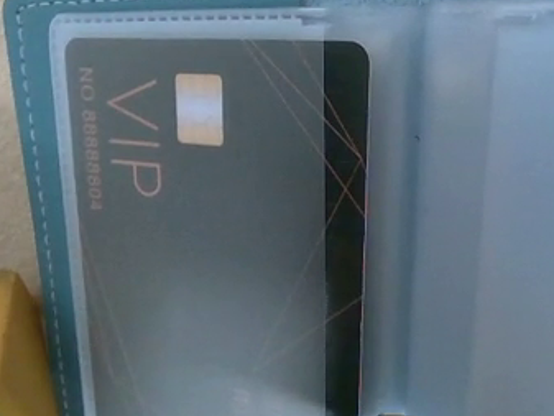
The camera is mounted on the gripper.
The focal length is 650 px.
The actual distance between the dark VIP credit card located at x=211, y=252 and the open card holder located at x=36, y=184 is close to 1.5 inches.
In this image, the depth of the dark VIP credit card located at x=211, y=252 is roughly 4.3 inches.
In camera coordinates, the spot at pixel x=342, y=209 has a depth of 3.9 inches.
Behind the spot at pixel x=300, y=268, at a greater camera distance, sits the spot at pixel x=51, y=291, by 1.1 inches.
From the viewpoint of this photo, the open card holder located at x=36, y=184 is 4.9 inches away.
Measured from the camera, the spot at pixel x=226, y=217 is 4.2 inches away.
